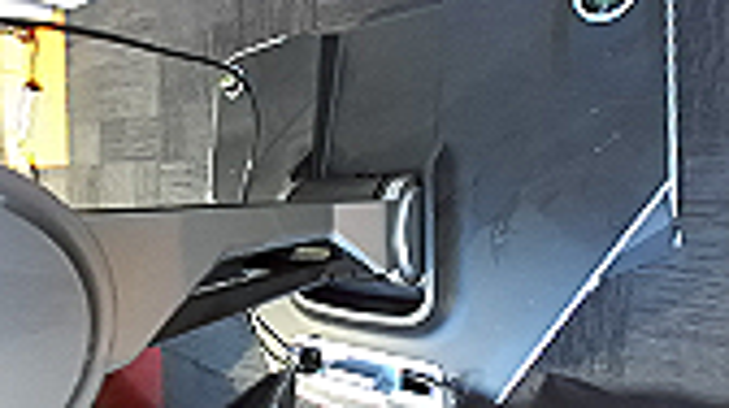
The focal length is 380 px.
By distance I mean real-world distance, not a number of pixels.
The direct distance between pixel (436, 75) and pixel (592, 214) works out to 26 cm.
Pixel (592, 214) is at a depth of 38 cm.
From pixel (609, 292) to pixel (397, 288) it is 38 cm.
